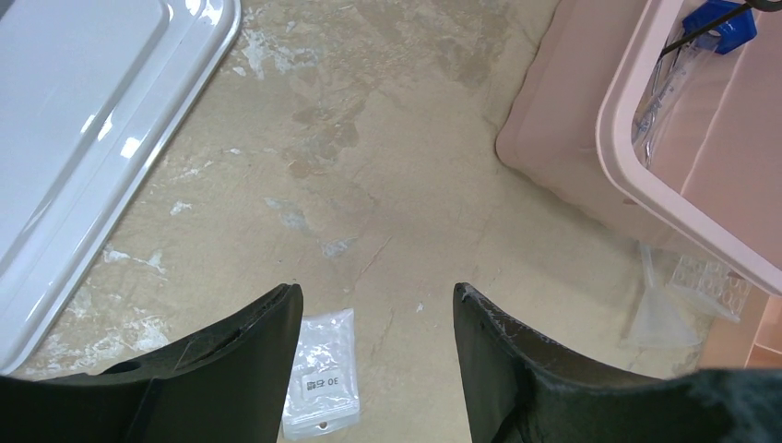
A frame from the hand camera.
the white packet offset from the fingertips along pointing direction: 2 cm
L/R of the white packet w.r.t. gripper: left
